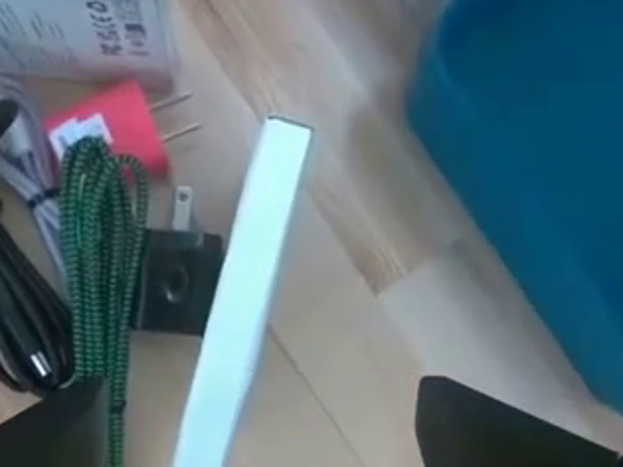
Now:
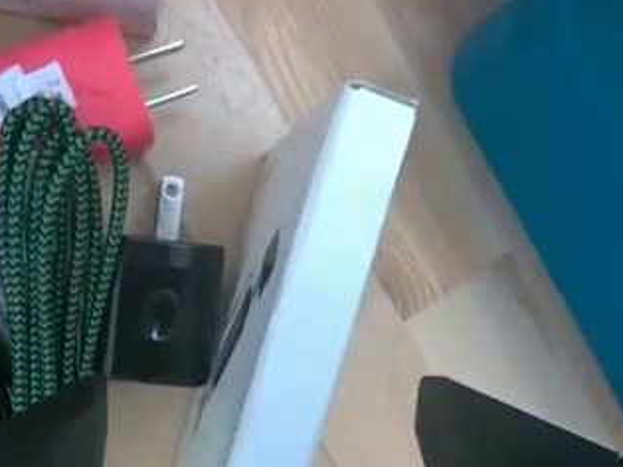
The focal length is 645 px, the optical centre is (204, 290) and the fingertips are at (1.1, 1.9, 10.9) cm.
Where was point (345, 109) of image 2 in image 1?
[263, 135]
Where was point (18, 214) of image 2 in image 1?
[74, 218]
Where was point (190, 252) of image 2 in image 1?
[201, 239]
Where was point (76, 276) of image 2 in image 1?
[115, 257]
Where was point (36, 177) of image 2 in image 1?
[85, 190]
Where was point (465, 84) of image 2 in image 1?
[411, 108]
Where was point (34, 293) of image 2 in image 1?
[86, 271]
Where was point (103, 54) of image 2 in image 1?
[130, 106]
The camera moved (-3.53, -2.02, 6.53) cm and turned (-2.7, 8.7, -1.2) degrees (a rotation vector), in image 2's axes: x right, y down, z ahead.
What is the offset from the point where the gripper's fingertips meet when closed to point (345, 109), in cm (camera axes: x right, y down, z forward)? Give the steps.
Match in image 1: (263, 135)
Lens distortion: small
Without the rotation = (263, 135) rotated by (2.7, -8.7, 1.2) degrees = (169, 103)
Shift in x = 169 − 345 = -176 px
Pixels from centre = 169 − 204 = -35 px
Depth = (focal length × move right − pixels from centre × move ahead) ÷ shift = (645 × (-3.53) − (-35) × 6.53) ÷ (-176) = (-2276.85 − (-228.55)) ÷ (-176) = -2048.3 ÷ (-176) = 11.6 cm
Right of the camera = (x − centre x) × depth ÷ focal length = (345 − 204) × 11.6 ÷ 645 = 2.5 cm
Down from the camera = (y − centre y) × depth ÷ focal length = (109 − 290) × 11.6 ÷ 645 = -3.3 cm
From the fingertips = (right, down, depth) − fingertips = (2.5, -3.3, 11.6) − (1.1, 1.9, 10.9) = (1.4, -5.2, 0.7) cm
Would closing now pinch that exact spot? no
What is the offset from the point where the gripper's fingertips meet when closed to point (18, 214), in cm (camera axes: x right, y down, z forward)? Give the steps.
Match in image 1: (74, 218)
Lens distortion: small
Without the rotation = (74, 218) rotated by (2.7, -8.7, 1.2) degrees = (-31, 179)
Shift in x = -31 − 18 = -49 px
Pixels from centre = -31 − 204 = -235 px
Depth = (focal length × move right − pixels from centre × move ahead) ÷ shift = (645 × (-3.53) − (-235) × 6.53) ÷ (-49) = (-2276.85 − (-1534.55)) ÷ (-49) = -742.3 ÷ (-49) = 15.1 cm
Right of the camera = (x − centre x) × depth ÷ focal length = (18 − 204) × 15.1 ÷ 645 = -4.4 cm
Down from the camera = (y − centre y) × depth ÷ focal length = (214 − 290) × 15.1 ÷ 645 = -1.8 cm
From the fingertips = (right, down, depth) − fingertips = (-4.4, -1.8, 15.1) − (1.1, 1.9, 10.9) = (-5.5, -3.7, 4.2) cm
Would closing now pinch that exact spot? no
